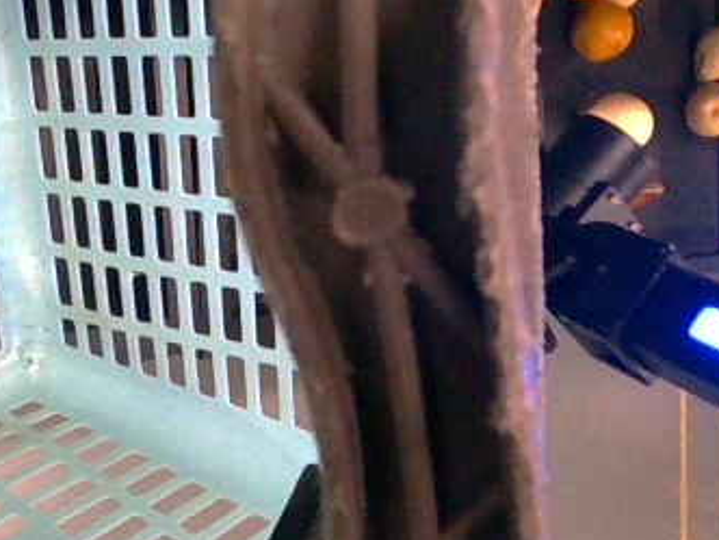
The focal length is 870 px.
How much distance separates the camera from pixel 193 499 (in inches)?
11.79

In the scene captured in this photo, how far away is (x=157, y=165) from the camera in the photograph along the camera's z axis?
12.27 inches

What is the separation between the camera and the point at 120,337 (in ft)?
1.141

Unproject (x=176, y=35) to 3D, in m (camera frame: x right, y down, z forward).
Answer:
(-0.061, -0.078, 0.287)

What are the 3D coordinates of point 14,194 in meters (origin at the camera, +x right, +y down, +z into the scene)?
(-0.140, -0.031, 0.341)

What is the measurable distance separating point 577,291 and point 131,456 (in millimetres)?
248

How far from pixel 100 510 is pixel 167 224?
0.105 metres

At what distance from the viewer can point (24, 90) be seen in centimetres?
33.1

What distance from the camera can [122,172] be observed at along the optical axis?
1.054 ft

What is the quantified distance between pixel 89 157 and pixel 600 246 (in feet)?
0.891

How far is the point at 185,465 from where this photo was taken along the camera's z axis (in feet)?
1.043

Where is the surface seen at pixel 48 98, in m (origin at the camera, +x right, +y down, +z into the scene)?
(-0.121, -0.066, 0.330)

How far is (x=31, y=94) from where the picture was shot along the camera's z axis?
332mm

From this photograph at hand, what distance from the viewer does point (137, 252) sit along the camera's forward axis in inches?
12.98

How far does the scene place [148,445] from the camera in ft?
1.077

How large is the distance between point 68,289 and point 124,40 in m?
0.113
